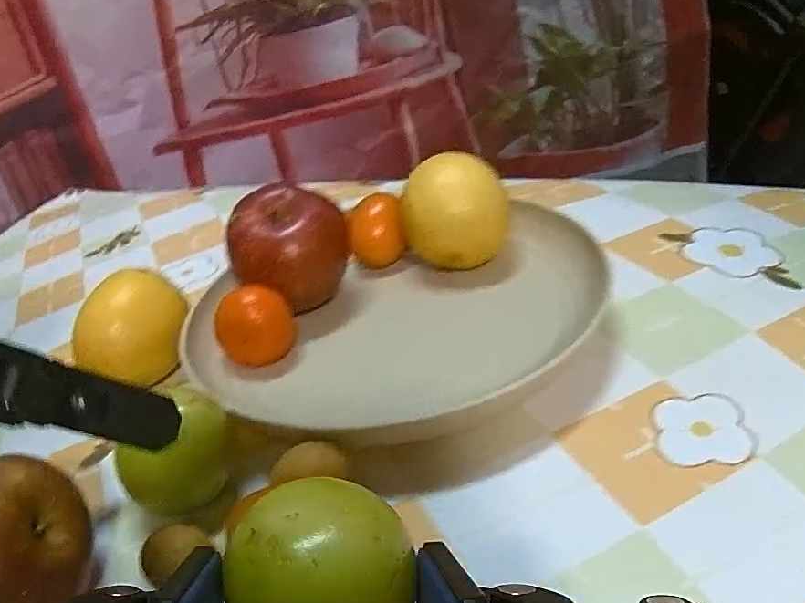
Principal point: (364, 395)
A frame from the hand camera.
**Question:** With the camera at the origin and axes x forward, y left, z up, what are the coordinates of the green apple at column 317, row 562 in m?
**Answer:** (0.125, 0.000, -0.030)

